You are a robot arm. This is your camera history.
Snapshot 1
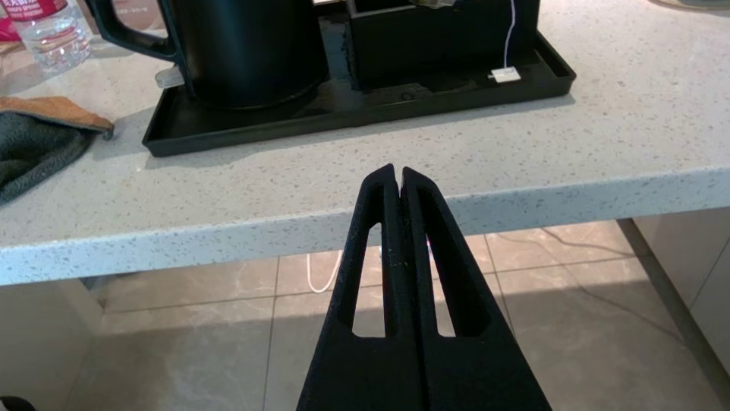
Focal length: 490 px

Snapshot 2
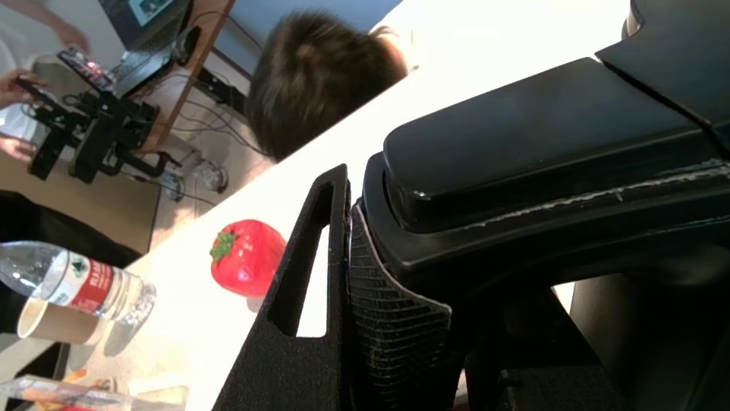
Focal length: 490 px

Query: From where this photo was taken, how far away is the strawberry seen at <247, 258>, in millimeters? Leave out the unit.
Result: 462
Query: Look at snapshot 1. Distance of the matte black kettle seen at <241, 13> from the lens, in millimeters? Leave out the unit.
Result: 395
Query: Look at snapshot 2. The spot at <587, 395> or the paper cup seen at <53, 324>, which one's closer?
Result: spot at <587, 395>
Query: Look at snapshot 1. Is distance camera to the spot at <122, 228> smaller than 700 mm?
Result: yep
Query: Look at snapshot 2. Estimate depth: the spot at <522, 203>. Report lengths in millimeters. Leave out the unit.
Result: 71
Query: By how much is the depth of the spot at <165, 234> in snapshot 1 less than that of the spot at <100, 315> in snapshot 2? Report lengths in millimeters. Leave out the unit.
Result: 267
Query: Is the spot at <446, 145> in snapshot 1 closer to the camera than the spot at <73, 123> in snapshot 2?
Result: yep
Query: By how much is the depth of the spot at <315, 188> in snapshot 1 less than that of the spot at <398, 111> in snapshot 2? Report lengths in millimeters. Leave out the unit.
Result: 151
